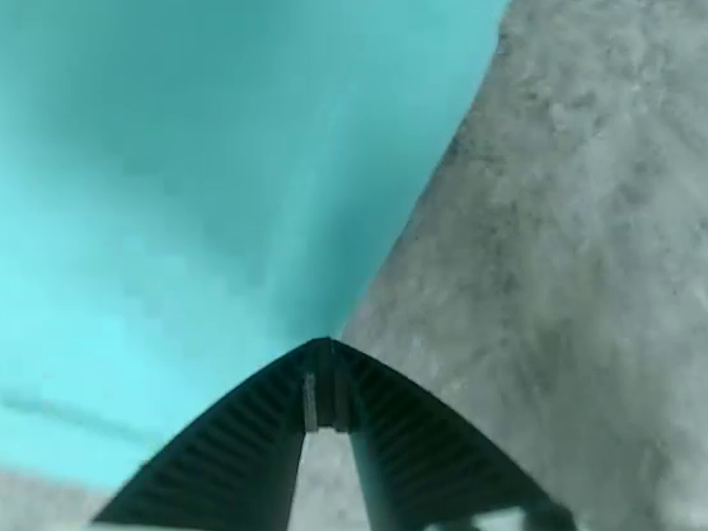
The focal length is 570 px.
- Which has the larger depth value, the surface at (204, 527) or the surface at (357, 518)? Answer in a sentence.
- Between the surface at (204, 527) and the surface at (357, 518), the greater distance from the camera belongs to the surface at (357, 518).
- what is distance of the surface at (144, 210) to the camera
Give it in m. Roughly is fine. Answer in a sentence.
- Judging by eye, the surface at (144, 210) is 0.14 metres from the camera.
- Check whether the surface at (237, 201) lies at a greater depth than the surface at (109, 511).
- yes
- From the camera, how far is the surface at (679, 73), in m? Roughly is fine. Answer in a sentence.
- The distance between the lens and the surface at (679, 73) is 0.13 metres.
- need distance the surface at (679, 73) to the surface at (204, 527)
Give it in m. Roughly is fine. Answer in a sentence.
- The vector from the surface at (679, 73) to the surface at (204, 527) has a length of 0.14 metres.
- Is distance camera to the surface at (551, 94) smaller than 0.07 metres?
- no
